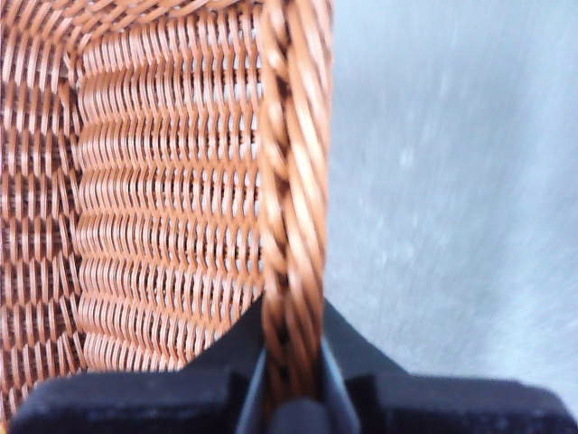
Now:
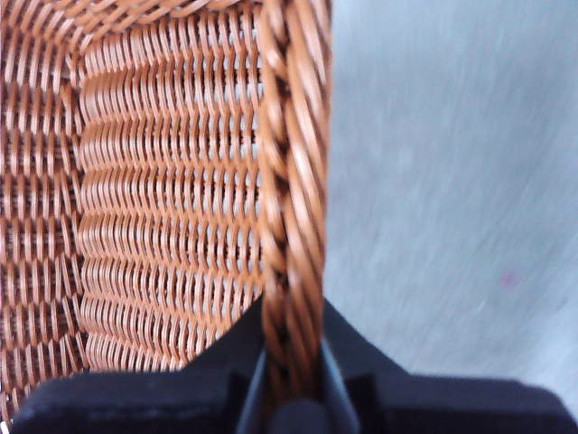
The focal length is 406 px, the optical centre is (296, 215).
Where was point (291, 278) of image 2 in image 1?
moved
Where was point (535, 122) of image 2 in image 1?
[457, 305]
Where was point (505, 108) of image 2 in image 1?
[429, 291]
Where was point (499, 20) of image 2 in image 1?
[416, 201]
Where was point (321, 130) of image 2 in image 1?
moved
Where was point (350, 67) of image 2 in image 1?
hidden
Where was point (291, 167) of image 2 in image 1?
moved
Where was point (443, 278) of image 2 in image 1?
out of view
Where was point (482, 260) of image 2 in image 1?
out of view
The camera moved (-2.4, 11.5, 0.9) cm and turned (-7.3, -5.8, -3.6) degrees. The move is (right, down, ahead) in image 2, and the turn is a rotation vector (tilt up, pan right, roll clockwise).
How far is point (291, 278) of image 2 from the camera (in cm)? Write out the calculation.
Match in image 1: it moved, so can't triangulate
Depth by eye ≈ 9.2 cm
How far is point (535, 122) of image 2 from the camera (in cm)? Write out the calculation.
Match in image 1: (457, 305)
Lens distortion: small
With the camera's turn undone = (457, 305) rotated by (7.3, 5.8, 3.6) degrees = (498, 266)
Shift in y = 266 - 122 = 144 px
Pixels from centre = 266 - 215 = 51 px
Depth = (focal length * move down - pixels from centre * move ahead) / shift = (406 * 11.5 - 51 * 0.9) / 144 = (4669 - 45.9) / 144 = 4623.1 / 144 = 32.1 cm
